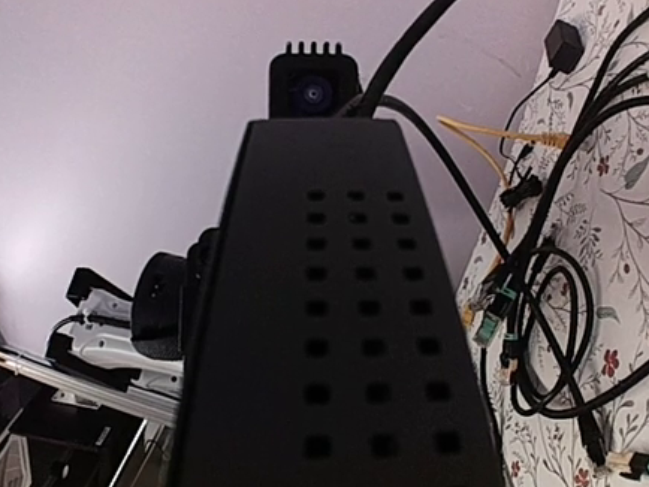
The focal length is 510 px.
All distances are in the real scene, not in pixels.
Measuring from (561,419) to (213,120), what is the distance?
54.7cm

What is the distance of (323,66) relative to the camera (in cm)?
19.5

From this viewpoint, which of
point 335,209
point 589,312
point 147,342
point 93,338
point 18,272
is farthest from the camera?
point 18,272

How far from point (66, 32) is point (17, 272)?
40.5 cm

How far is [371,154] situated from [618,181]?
337 mm

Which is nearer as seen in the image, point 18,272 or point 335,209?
point 335,209

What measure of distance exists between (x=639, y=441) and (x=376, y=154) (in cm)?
26.1

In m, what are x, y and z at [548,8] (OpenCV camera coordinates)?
(0.290, -0.313, 0.579)

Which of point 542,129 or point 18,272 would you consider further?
point 18,272

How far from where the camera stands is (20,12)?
60.5cm

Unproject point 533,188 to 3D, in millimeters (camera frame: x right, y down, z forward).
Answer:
(205, -56, 474)

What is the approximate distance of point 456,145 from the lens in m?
0.649

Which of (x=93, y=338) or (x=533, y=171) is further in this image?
(x=533, y=171)

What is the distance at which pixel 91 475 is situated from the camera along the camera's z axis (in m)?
5.056

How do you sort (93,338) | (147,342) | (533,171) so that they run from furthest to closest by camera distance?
(533,171) > (93,338) > (147,342)

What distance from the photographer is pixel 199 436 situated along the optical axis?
0.043m

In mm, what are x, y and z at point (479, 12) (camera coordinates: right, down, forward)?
(197, -300, 593)

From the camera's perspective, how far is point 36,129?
26.31 inches

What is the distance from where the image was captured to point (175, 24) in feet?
2.010

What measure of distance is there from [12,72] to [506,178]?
0.700 m

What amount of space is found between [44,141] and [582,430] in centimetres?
75.5

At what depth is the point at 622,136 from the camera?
1.131ft

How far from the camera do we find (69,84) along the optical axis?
64.4 cm
